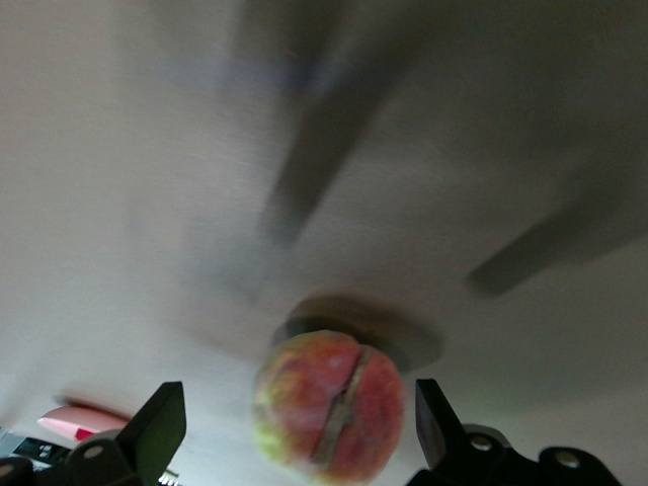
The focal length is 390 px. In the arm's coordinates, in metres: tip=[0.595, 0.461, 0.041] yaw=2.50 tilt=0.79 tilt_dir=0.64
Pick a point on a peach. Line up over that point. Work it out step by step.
Peach: at (329, 404)
Spot straight below the gripper: (326, 303)
Offset right in the image ≈ 0.012 m
Offset up in the image ≈ -0.016 m
Image right, in the arm's axes = (cos(yaw), sin(yaw)) = (cos(2.50), sin(2.50)) = (-0.801, 0.598)
Image up, in the arm's axes = (-sin(yaw), cos(yaw)) = (-0.598, -0.801)
Move = offset right * image right + offset up * image up = 0.012 * (-0.801, 0.598) + (-0.016) * (-0.598, -0.801) = (0.000, 0.020) m
Target = tip + move = (0.595, 0.461) + (0.000, 0.020) = (0.595, 0.481) m
Length of the move = sqrt(0.000^2 + 0.020^2) = 0.02000 m
Already lined up (within 0.02 m)? 0.02000 >= 0.02, so no
